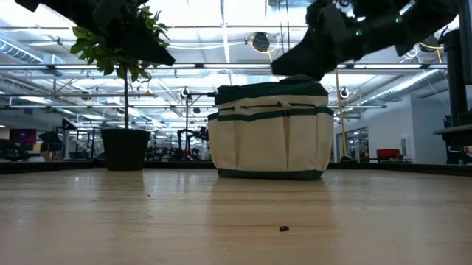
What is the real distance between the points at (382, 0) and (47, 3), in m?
0.49
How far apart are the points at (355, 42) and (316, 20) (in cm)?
8.4
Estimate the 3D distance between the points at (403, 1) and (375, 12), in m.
0.04
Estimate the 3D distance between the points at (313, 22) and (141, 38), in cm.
29.4
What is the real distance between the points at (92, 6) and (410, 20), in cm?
45.5
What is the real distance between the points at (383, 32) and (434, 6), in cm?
7.4
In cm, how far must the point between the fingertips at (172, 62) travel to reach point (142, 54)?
4.7
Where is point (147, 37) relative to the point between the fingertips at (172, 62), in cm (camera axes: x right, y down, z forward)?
-3.1, -2.9, -3.0
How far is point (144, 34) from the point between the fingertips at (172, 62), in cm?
5.5
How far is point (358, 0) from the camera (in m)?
0.39
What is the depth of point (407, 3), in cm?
36.8
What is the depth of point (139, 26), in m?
0.35
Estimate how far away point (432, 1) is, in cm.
34.9
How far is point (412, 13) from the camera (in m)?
0.38
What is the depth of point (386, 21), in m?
0.36
